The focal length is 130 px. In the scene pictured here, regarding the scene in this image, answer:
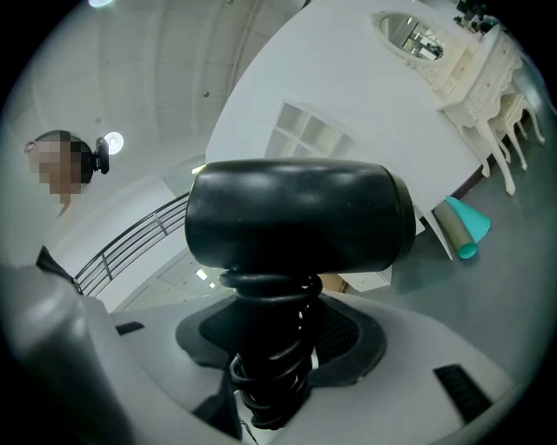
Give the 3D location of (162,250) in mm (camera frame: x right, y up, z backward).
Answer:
(-2466, -607, -2197)

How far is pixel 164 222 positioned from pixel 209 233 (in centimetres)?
351.2

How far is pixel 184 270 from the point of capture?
3.064 metres

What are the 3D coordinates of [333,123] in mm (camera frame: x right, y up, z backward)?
(446, 805, -880)

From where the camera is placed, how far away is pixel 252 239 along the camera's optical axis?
0.237ft

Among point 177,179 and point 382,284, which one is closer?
point 382,284

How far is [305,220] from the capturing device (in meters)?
0.069

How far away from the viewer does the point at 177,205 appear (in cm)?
287.9

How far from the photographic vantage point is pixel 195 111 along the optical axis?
2834 mm

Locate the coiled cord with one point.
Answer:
(270, 348)

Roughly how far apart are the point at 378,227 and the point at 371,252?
0.054 ft

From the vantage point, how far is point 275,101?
1188mm

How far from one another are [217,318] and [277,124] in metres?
1.525

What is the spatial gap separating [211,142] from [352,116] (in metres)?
2.625

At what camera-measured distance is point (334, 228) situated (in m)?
0.068

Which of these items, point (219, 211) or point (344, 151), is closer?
point (219, 211)

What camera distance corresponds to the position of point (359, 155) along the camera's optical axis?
3.527 feet

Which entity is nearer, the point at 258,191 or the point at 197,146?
the point at 258,191
